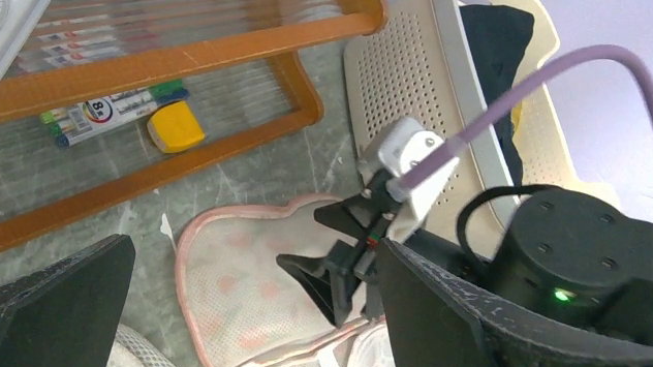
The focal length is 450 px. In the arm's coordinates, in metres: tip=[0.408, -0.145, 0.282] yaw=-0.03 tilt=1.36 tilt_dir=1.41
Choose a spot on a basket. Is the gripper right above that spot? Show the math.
Basket: at (410, 75)
Where the gripper would land: (143, 303)
Gap right in the picture ≈ 0.287 m
Gap up in the picture ≈ 0.303 m
Picture right, in the arm's axes = (cos(yaw), sin(yaw)) = (cos(-0.03), sin(-0.03)) = (1.000, -0.030)
Picture up, in the arm's axes = (-sin(yaw), cos(yaw)) = (0.030, 1.000)
Move = gap right · picture right + gap up · picture up = 0.287 · (1.000, -0.030) + 0.303 · (0.030, 1.000) = (0.296, 0.294) m
Target = tip + move = (0.408, -0.145) + (0.296, 0.294) = (0.704, 0.149) m
Length of the move = √(0.296² + 0.294²) = 0.417 m
Lined up (within 0.02 m)? 0.417 ≥ 0.02, so no
